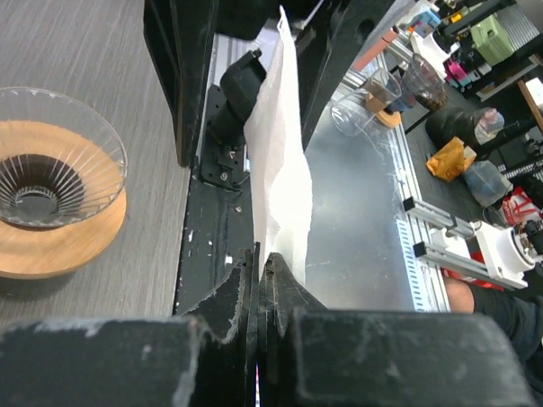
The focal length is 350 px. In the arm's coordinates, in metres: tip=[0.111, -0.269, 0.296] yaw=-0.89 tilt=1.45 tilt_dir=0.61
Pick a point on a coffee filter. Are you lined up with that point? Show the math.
Coffee filter: at (280, 176)
Going straight down, the gripper lands at: (259, 257)
Offset right in the picture ≈ -0.010 m (measured parallel to the ground, though from here the point appears right of the landing spot)
Offset up in the picture ≈ 0.018 m
Picture right, in the arm's axes = (cos(yaw), sin(yaw)) = (cos(-0.89), sin(-0.89)) = (0.629, -0.777)
Picture up, in the arm's axes = (-sin(yaw), cos(yaw)) = (0.777, 0.629)
Move = offset right · picture right + offset up · picture up = -0.010 · (0.629, -0.777) + 0.018 · (0.777, 0.629) = (0.008, 0.019) m
New position = tip + move = (0.111, -0.269) + (0.008, 0.019) = (0.119, -0.250) m
Distance to move = √(0.008² + 0.019²) = 0.021 m
Lined up (within 0.02 m)? 0.021 ≥ 0.02, so no
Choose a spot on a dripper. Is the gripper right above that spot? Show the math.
Dripper: at (47, 145)
Going straight down, the gripper lands at: (259, 257)
Offset right in the picture ≈ -0.103 m
Offset up in the picture ≈ 0.113 m
Picture right, in the arm's axes = (cos(yaw), sin(yaw)) = (cos(-0.89), sin(-0.89)) = (0.629, -0.777)
Picture up, in the arm's axes = (-sin(yaw), cos(yaw)) = (0.777, 0.629)
Move = offset right · picture right + offset up · picture up = -0.103 · (0.629, -0.777) + 0.113 · (0.777, 0.629) = (0.023, 0.151) m
New position = tip + move = (0.111, -0.269) + (0.023, 0.151) = (0.134, -0.118) m
Distance to move = √(0.023² + 0.151²) = 0.153 m
Lined up (within 0.02 m)? 0.153 ≥ 0.02, so no
